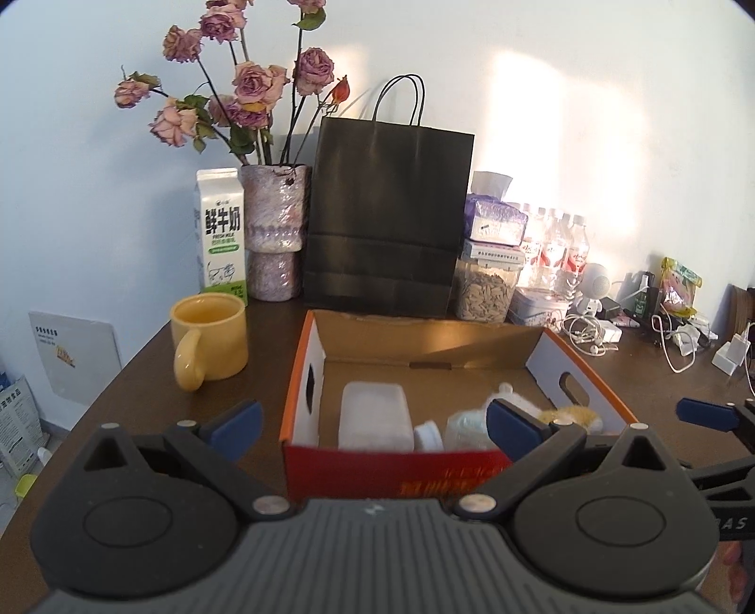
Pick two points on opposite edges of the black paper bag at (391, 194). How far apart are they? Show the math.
Actual size ~ 25.0 cm
Edges: (311, 185), (464, 203)
Size in pixels = sqrt((464 - 311)**2 + (203 - 185)**2) = 154 px
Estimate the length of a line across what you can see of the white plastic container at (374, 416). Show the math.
Actual size ~ 6.4 cm
Edges: (339, 415), (410, 418)
Size in pixels = sqrt((410 - 339)**2 + (418 - 415)**2) = 71 px
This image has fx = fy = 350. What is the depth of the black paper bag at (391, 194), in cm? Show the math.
Depth = focal length * actual size / size in pixels = 350 * 25.0 / 154 = 56.8 cm
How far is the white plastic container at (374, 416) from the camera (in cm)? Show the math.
Depth = focal length * actual size / size in pixels = 350 * 6.4 / 71 = 31.5 cm
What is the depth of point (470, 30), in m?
0.509
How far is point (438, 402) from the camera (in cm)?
40.2
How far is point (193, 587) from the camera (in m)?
0.034
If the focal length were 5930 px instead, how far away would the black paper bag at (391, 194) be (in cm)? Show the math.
Depth = focal length * actual size / size in pixels = 5930 * 25.0 / 154 = 962.7 cm
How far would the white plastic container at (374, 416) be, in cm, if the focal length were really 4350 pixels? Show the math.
Depth = focal length * actual size / size in pixels = 4350 * 6.4 / 71 = 392.1 cm
